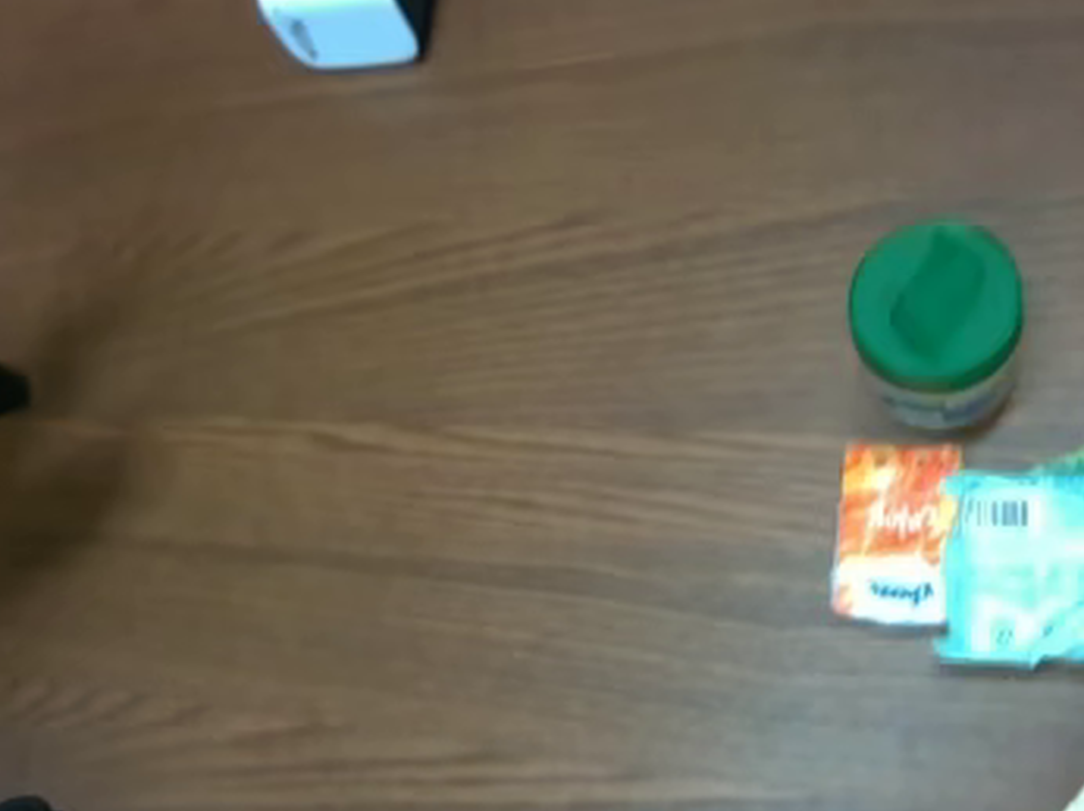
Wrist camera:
After spinning the image half a turn, is the green-lidded jar at x=938, y=286 on the left-hand side?
yes
Assuming x increases rightward, does the green-lidded jar at x=938, y=286 have a smaller x-coordinate than the image's centre pixel?
no
